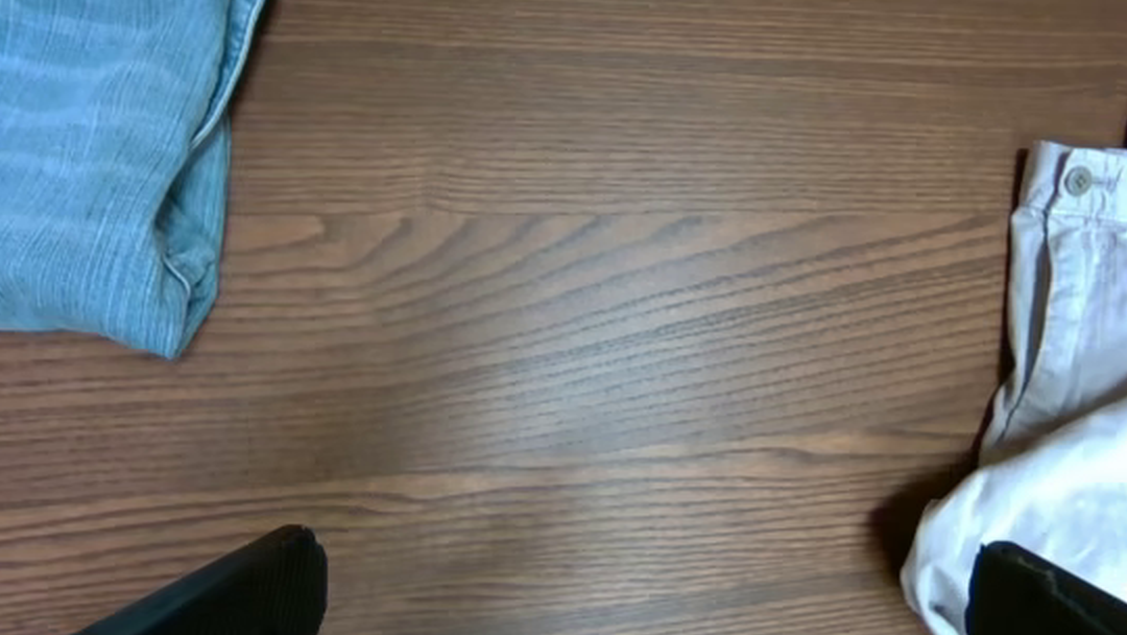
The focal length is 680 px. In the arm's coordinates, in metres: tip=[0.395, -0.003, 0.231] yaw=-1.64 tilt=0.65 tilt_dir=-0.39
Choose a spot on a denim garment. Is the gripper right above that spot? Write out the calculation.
Denim garment: pixel (117, 28)
Spot straight below the gripper: (531, 472)
Offset right in the picture ≈ -0.178 m
Offset up in the picture ≈ 0.180 m
Picture right, in the arm's axes = (cos(yaw), sin(yaw)) = (cos(-1.64), sin(-1.64)) = (-0.069, -0.998)
Picture up, in the arm's axes = (-sin(yaw), cos(yaw)) = (0.998, -0.069)
Move = offset right × picture right + offset up × picture up = -0.178 × (-0.069, -0.998) + 0.180 × (0.998, -0.069) = (0.192, 0.165) m
Goal = tip + move = (0.395, -0.003) + (0.192, 0.165) = (0.587, 0.162) m
Length of the move = √(0.192² + 0.165²) = 0.253 m
Lined up (within 0.02 m)? 0.253 ≥ 0.02, so no
